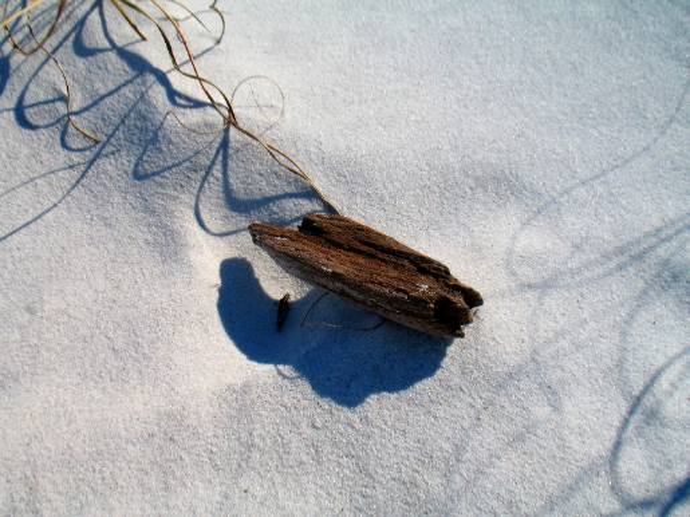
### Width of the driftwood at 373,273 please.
Close to 4.4 centimeters.

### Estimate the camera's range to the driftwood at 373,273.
Around 45.6 centimeters.

